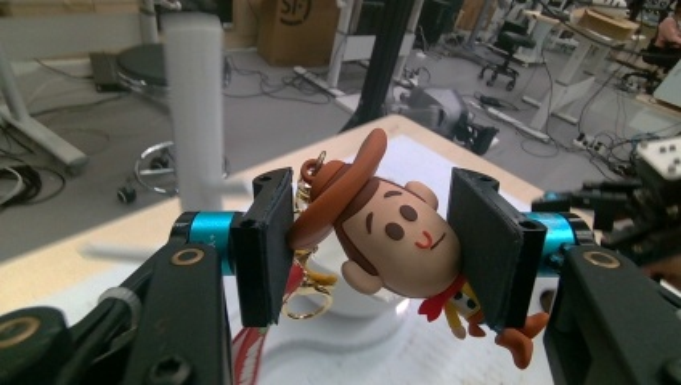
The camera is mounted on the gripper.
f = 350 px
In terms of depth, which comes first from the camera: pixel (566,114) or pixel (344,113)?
pixel (344,113)
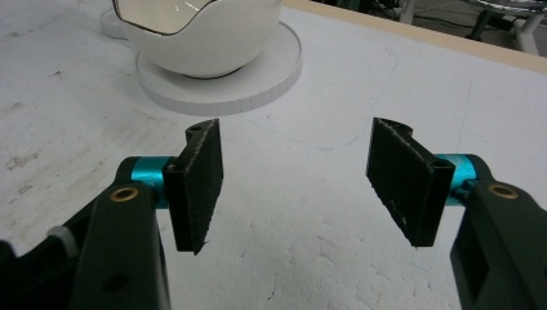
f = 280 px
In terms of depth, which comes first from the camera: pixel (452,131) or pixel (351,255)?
pixel (351,255)
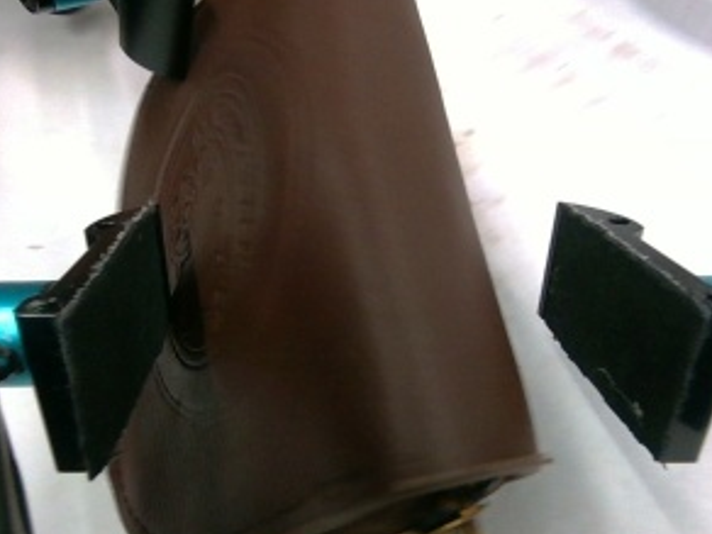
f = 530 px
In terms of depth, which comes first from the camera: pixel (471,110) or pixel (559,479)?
pixel (559,479)
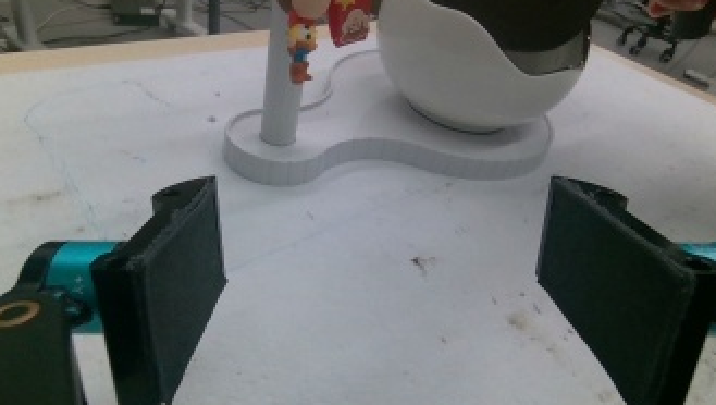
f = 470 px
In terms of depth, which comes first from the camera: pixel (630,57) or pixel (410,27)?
pixel (410,27)
